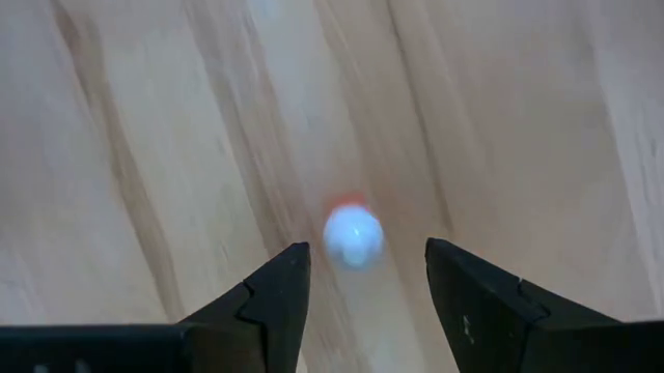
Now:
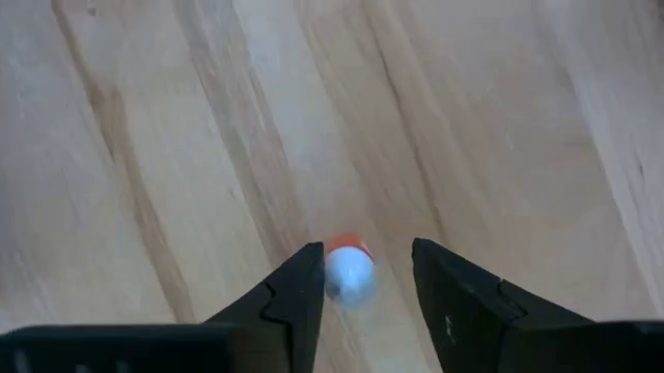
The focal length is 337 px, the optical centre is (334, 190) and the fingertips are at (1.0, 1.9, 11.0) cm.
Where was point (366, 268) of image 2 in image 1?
[372, 230]
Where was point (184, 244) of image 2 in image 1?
[166, 200]
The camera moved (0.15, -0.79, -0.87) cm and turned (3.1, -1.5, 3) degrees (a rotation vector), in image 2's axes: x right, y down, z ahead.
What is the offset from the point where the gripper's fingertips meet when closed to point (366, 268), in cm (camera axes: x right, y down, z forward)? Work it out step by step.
Match in image 1: (372, 230)
Lens distortion: small
Without the rotation = (372, 230) rotated by (-3.1, 1.5, -3) degrees = (384, 246)
Disparity in y = 246 − 268 = -22 px
Pixels from centre = 246 − 190 = 56 px
Depth = (focal length × move down − pixels from centre × move ahead) ÷ disparity = (337 × (-0.79) − 56 × (-0.87)) ÷ (-22) = (-266.23 − (-48.72)) ÷ (-22) = -217.51 ÷ (-22) = 9.9 cm
Right of the camera = (x − centre x) × depth ÷ focal length = (366 − 334) × 9.9 ÷ 337 = 0.9 cm
Down from the camera = (y − centre y) × depth ÷ focal length = (268 − 190) × 9.9 ÷ 337 = 2.3 cm
From the fingertips = (right, down, depth) − fingertips = (0.9, 2.3, 9.9) − (1.0, 1.9, 11.0) = (-0.1, 0.4, -1.1) cm
Would the fingertips close on that exact spot? yes
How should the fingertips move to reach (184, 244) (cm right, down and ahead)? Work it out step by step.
Match in image 1: (166, 200)
Lens distortion: small
Without the rotation = (166, 200) rotated by (-3.1, 1.5, -3) degrees = (177, 227)
Disparity in y = 227 − 244 = -17 px
Pixels from centre = 227 − 190 = 37 px
Depth = (focal length × move down − pixels from centre × move ahead) ÷ disparity = (337 × (-0.79) − 37 × (-0.87)) ÷ (-17) = (-266.23 − (-32.19)) ÷ (-17) = -234.04 ÷ (-17) = 13.8 cm
Right of the camera = (x − centre x) × depth ÷ focal length = (184 − 334) × 13.8 ÷ 337 = -6.1 cm
Down from the camera = (y − centre y) × depth ÷ focal length = (244 − 190) × 13.8 ÷ 337 = 2.2 cm
From the fingertips = (right, down, depth) − fingertips = (-6.1, 2.2, 13.8) − (1.0, 1.9, 11.0) = (-7.1, 0.3, 2.8) cm
Would the fingertips close on that exact spot? no
